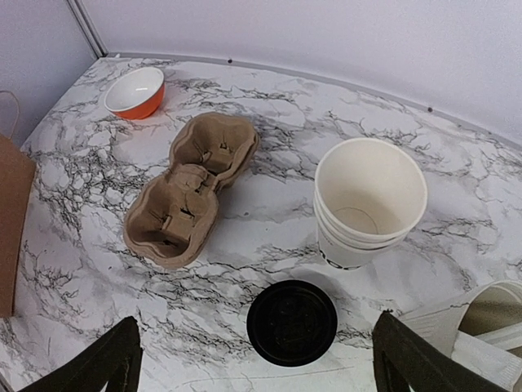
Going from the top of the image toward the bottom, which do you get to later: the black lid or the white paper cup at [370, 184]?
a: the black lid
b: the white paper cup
a
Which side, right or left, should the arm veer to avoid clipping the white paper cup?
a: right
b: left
b
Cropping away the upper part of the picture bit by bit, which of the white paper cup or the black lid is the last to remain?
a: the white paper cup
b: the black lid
b
